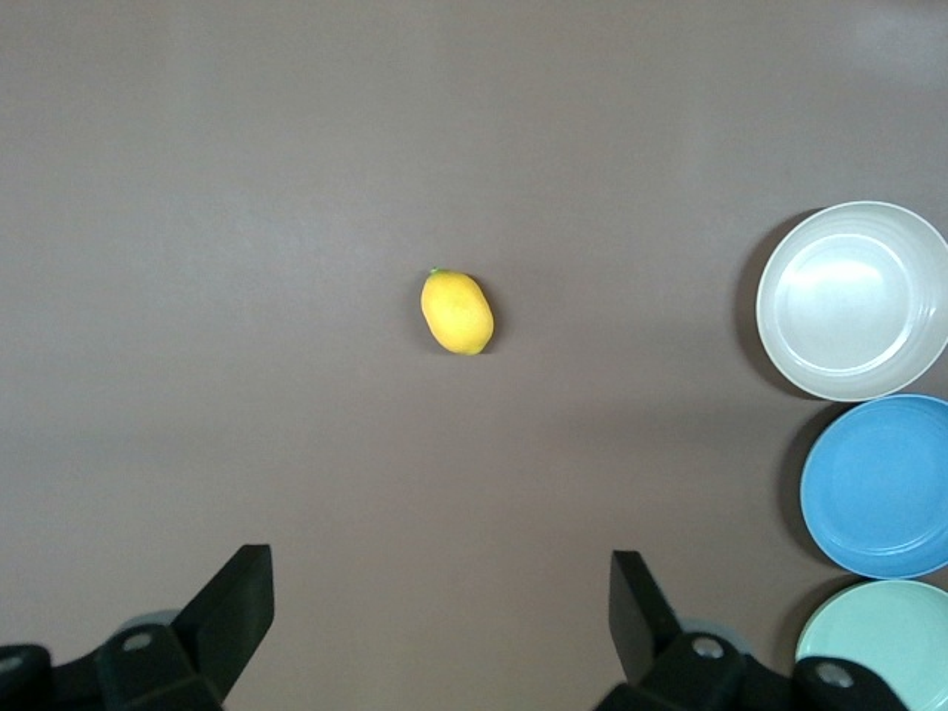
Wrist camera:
Q: If the image were rotated 180 degrees, which side would the blue plate at (874, 488) be on, left or right?
A: left
Q: If the camera panned left, would the mint green plate at (886, 625)'s distance from the centre of the view grow?
A: yes
Q: If the gripper is at the image centre, which way, left or right, must it move in the image to get away from the mint green plate at (886, 625)?
A: left
Q: If this photo were rotated 180 degrees, would the blue plate at (874, 488) end up left of centre?
A: yes
